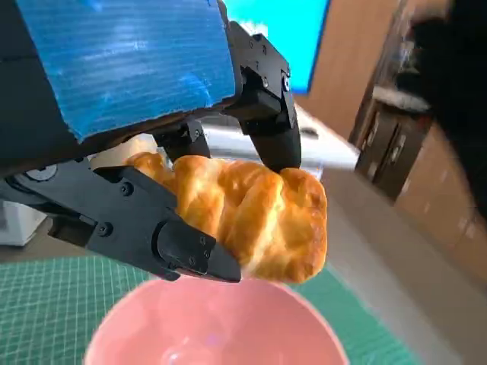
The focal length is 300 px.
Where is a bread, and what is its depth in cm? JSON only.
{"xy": [264, 214], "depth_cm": 13.5}
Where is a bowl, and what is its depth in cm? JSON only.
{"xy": [193, 321], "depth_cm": 31.1}
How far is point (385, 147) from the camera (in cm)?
283.4
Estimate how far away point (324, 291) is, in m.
0.449
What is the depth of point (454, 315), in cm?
157.8
